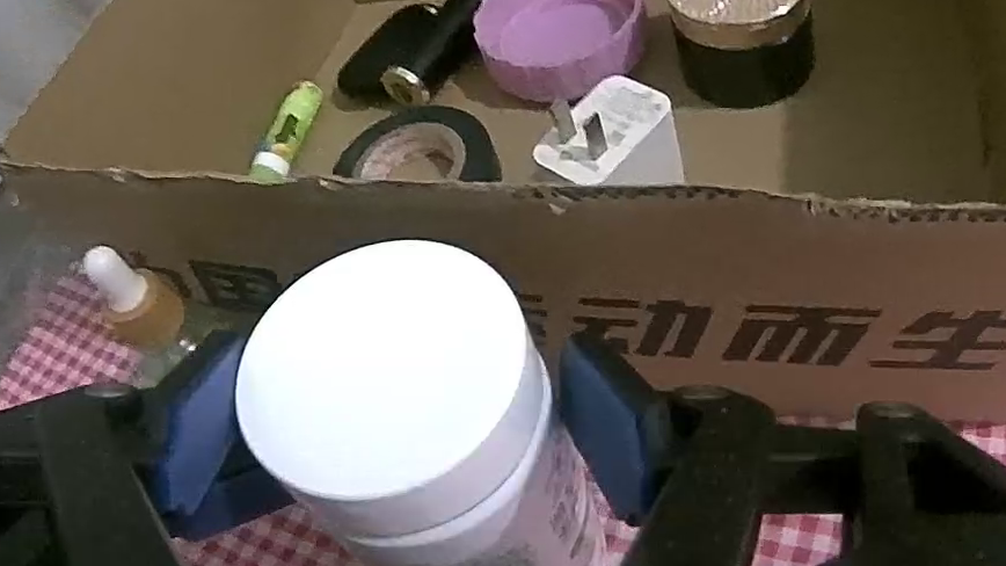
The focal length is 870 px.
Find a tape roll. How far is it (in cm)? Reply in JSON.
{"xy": [416, 150], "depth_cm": 36.1}
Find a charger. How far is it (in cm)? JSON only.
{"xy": [607, 140], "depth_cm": 27.2}
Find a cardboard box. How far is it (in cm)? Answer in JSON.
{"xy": [736, 275], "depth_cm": 17.6}
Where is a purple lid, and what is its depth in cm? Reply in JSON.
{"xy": [560, 27], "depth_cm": 38.1}
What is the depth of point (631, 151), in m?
0.266
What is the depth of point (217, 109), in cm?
37.2
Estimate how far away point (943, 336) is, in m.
0.170
